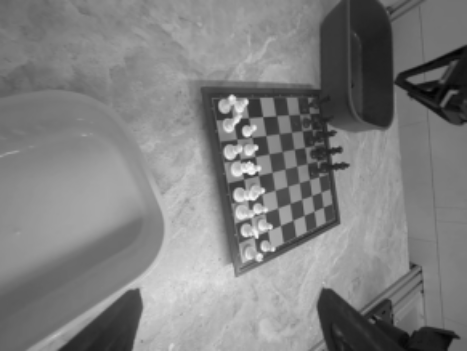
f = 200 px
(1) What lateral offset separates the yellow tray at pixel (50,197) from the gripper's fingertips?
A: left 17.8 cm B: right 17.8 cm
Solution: A: left 17.8 cm
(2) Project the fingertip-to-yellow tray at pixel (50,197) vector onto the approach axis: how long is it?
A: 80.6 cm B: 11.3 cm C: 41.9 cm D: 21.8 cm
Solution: B: 11.3 cm
